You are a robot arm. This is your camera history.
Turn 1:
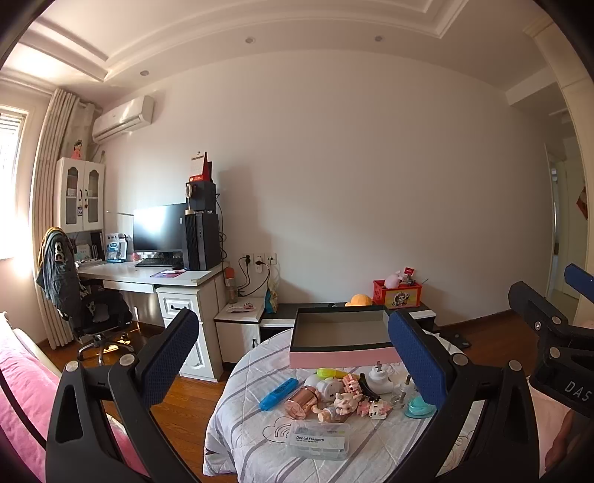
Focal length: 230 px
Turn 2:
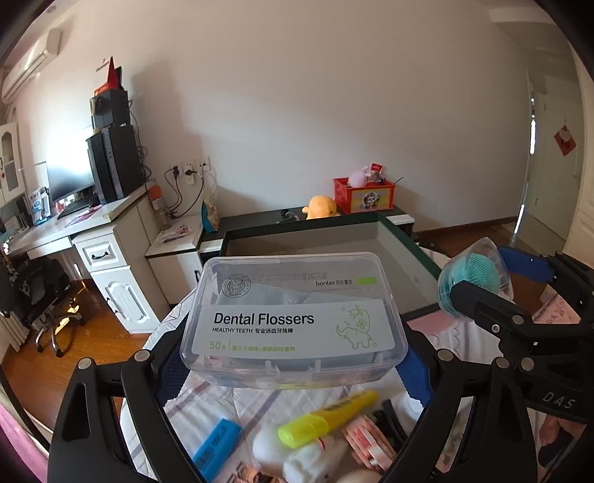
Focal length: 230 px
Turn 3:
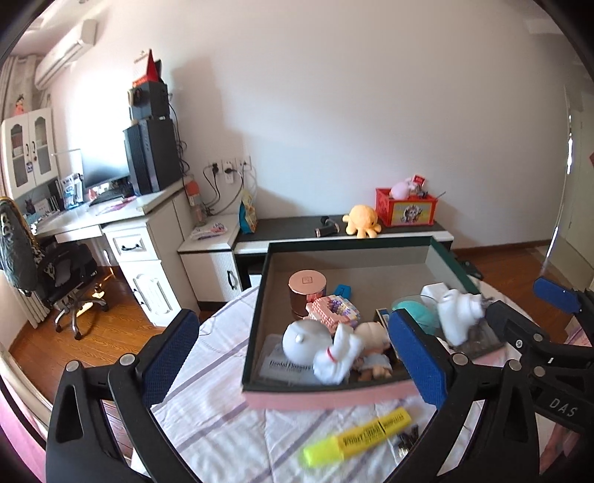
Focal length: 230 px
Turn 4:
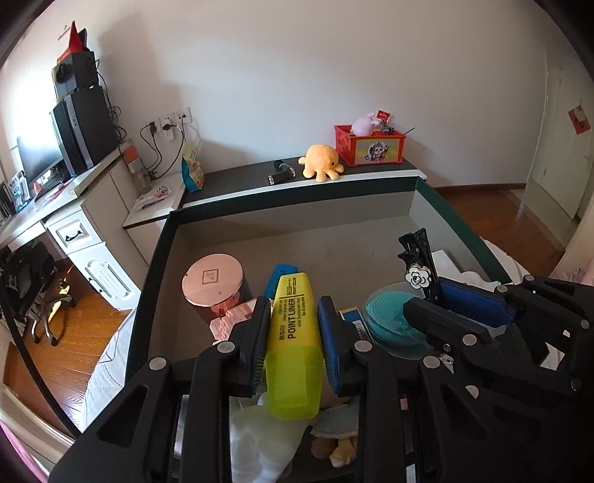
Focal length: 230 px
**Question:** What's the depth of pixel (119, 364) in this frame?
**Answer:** About 15cm.

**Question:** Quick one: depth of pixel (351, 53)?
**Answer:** About 85cm.

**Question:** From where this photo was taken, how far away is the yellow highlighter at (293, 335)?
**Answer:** About 10cm.

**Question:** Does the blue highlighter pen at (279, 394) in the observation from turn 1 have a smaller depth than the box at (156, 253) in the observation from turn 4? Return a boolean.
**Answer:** False

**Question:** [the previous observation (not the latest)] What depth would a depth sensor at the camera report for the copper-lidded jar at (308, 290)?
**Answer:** About 26cm.

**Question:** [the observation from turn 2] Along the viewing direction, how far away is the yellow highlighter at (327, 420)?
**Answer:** About 13cm.

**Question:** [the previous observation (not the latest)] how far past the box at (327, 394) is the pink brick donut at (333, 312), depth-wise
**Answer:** About 8cm.

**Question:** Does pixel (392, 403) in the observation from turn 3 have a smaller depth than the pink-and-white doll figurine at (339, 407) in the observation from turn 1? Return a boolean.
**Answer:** True

